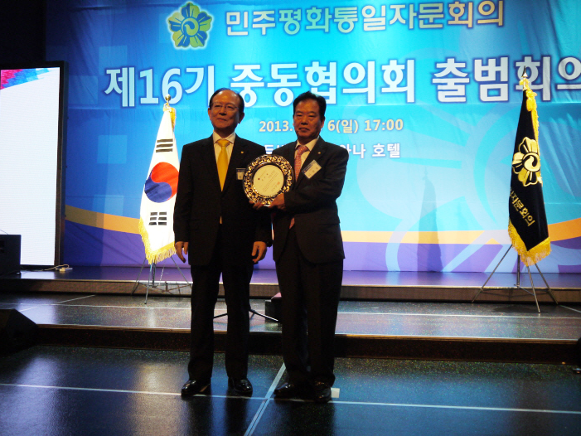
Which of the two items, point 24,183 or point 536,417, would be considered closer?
point 536,417

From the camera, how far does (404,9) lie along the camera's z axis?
5.70 meters

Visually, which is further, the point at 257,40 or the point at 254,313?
the point at 257,40

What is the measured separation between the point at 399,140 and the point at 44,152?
415 centimetres

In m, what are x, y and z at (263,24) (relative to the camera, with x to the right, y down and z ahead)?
(-0.33, -2.34, 5.91)

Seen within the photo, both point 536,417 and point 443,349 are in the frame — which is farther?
point 443,349

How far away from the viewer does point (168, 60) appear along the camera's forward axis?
6043 millimetres

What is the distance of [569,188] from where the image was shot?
5478 mm

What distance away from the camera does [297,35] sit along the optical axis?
5.84 metres

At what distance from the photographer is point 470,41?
221 inches

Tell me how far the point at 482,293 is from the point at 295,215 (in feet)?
8.89

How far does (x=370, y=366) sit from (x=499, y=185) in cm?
363

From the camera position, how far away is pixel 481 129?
5.59 meters

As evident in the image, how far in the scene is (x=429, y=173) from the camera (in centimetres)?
562

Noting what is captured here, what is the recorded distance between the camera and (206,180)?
2295 mm

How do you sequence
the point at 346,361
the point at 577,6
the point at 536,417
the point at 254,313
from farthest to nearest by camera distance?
the point at 577,6, the point at 254,313, the point at 346,361, the point at 536,417

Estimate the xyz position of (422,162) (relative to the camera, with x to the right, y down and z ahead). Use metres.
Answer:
(1.52, -0.64, 5.63)

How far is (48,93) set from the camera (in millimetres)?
5741

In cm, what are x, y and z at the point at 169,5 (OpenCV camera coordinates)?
(-151, -265, 609)

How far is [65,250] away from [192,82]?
2.65 meters

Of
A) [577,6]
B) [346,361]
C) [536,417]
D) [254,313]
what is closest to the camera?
[536,417]

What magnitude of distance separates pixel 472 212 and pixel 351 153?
1529 millimetres

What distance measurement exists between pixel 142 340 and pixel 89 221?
3.54 metres
